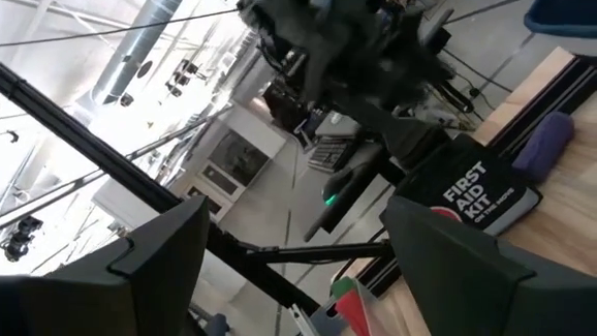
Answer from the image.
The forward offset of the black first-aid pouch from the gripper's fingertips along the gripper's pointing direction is 30.8 centimetres.
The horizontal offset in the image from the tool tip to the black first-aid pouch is 26.1 centimetres to the right.
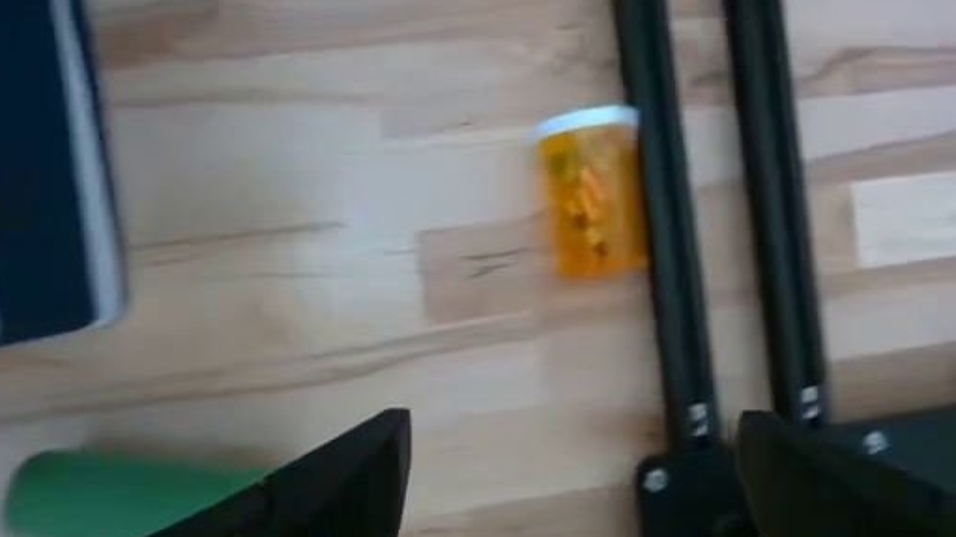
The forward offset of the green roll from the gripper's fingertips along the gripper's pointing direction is 10.7 centimetres.
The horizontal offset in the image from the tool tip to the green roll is 18.1 centimetres to the left.
